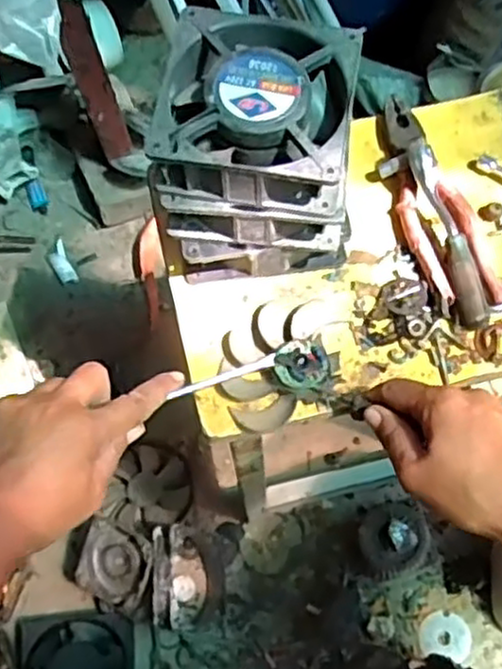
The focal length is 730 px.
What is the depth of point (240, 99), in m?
0.446
